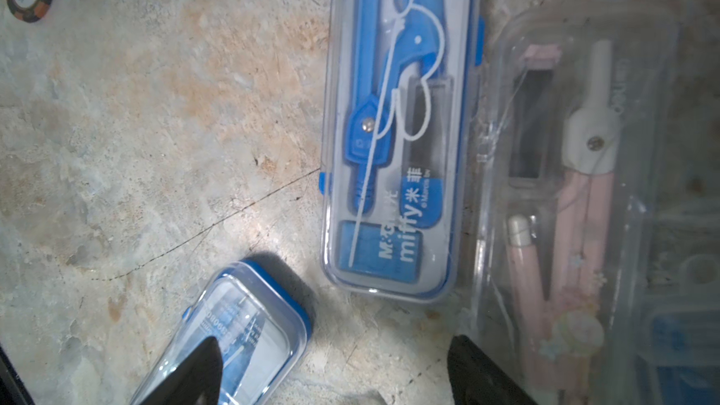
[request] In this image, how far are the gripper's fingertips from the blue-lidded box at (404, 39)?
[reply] 110 mm
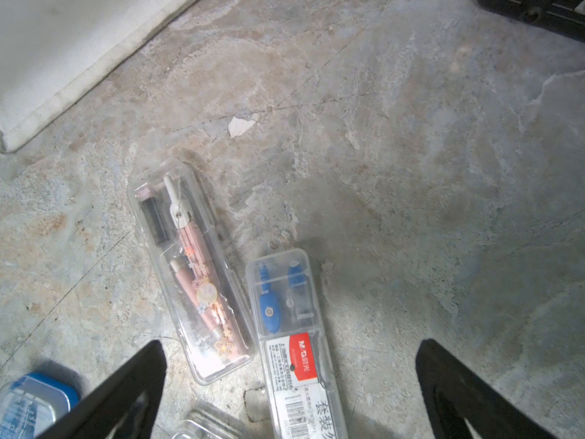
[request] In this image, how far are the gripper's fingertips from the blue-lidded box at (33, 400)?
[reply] 195 mm
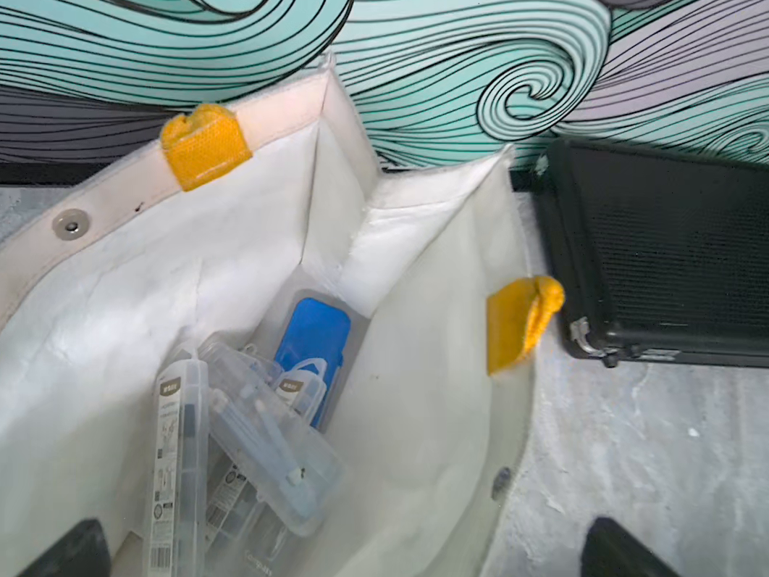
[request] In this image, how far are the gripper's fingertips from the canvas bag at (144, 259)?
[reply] 199 mm
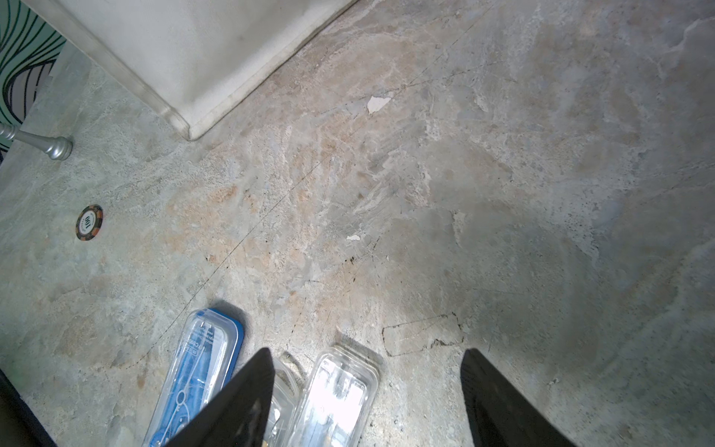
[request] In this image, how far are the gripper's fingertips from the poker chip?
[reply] 384 mm
